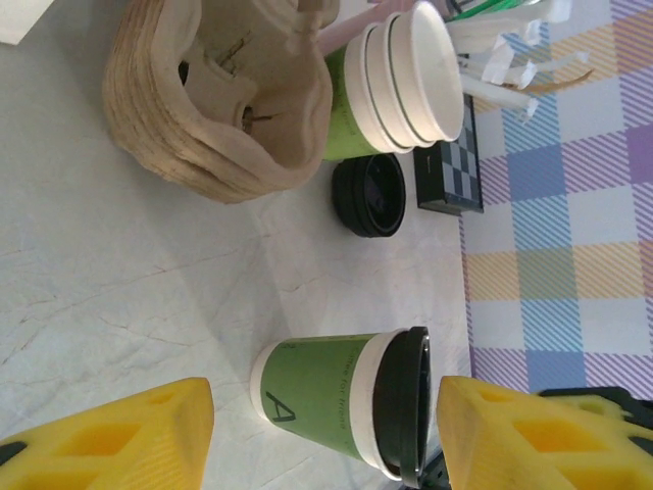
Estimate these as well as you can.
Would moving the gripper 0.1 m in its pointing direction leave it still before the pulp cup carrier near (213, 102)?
yes
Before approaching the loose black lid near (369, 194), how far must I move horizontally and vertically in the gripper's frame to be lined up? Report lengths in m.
right 0.049 m and down 0.058 m
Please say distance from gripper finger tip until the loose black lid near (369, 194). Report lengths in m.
0.327 m
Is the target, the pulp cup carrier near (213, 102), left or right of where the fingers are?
left
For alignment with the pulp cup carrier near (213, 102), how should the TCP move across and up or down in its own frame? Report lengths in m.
left 0.063 m and up 0.045 m
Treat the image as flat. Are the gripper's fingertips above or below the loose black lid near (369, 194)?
below
